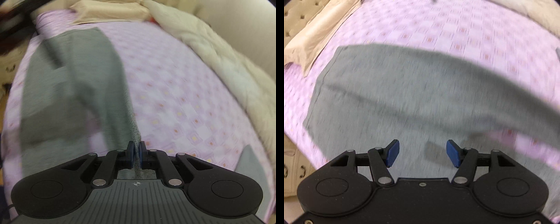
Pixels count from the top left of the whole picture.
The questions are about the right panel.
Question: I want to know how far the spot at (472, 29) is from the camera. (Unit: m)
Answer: 0.308

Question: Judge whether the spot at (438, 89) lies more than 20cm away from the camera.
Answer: yes

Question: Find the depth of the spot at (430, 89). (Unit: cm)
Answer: 26.0

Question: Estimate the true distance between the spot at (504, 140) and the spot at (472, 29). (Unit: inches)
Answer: 12.9

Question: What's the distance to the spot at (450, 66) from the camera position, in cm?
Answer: 27.2

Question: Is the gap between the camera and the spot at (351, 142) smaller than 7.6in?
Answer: no

